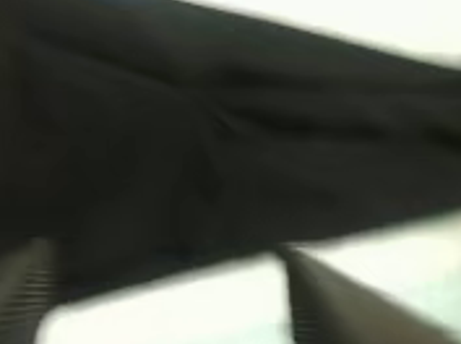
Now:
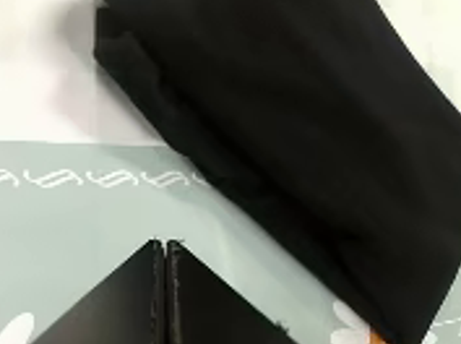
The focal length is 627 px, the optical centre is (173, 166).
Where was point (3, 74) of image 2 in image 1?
[92, 321]
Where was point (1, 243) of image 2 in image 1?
out of view
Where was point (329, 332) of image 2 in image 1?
out of view
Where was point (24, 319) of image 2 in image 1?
out of view
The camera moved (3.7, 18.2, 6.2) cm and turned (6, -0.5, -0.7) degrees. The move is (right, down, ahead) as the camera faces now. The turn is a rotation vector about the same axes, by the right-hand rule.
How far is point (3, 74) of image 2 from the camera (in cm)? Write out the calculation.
Match in image 1: (92, 321)
Lens distortion: small
With the camera's turn undone = (92, 321) rotated by (-6, 0.5, 0.7) degrees = (93, 392)
Shift in y = 392 - 74 = 318 px
Pixels from centre = 392 - 166 = 226 px
Depth = (focal length * move down - pixels from centre * move ahead) / shift = (627 * 18.2 - 226 * 6.2) / 318 = (11411.4 - 1401.2) / 318 = 10010.2 / 318 = 31.5 cm
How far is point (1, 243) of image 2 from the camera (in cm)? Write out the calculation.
Match in image 1: out of view, so can't triangulate
Depth: about 30.4 cm
